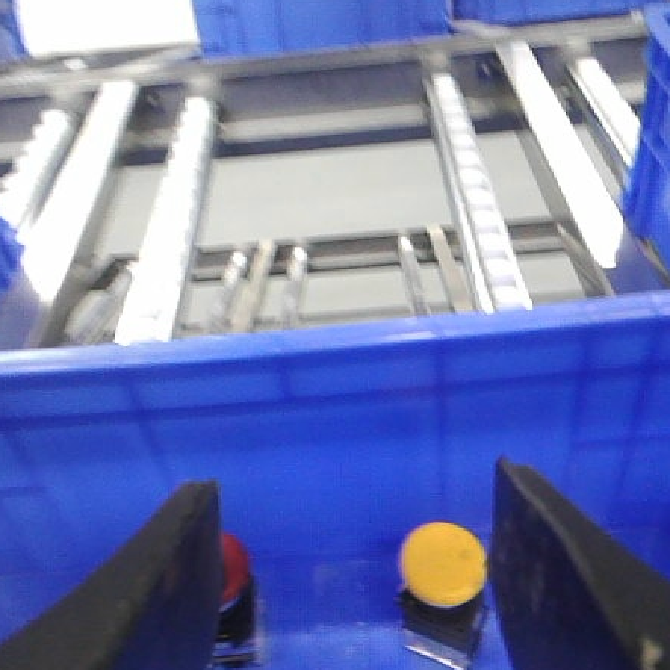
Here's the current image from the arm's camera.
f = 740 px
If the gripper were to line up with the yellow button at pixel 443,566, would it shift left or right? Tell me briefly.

Easy: right.

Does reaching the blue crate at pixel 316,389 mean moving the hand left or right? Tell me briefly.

Going by the photo, left.

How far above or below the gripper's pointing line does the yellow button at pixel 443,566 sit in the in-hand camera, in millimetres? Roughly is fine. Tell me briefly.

Just 148 mm down.

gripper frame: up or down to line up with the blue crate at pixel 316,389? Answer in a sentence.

It's down in the gripper's frame.

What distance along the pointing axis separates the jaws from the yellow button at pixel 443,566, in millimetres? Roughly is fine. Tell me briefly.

177 mm more.

